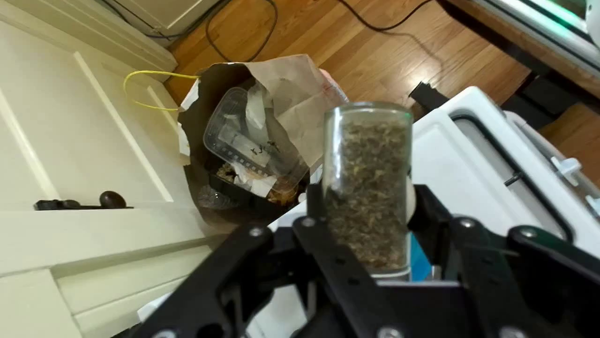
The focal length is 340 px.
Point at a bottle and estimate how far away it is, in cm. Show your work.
Location: (368, 178)
Opposite edges: (321, 188), (405, 190)
Size in pixels = √((405 − 321)² + (190 − 188)²) = 84 px
Real size ≈ 3.7 cm
Depth = focal length × real size ÷ size in pixels = 340 × 3.7 ÷ 84 = 15.0 cm
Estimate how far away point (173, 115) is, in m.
1.607
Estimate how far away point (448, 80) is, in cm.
126.9
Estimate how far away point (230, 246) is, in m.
0.109
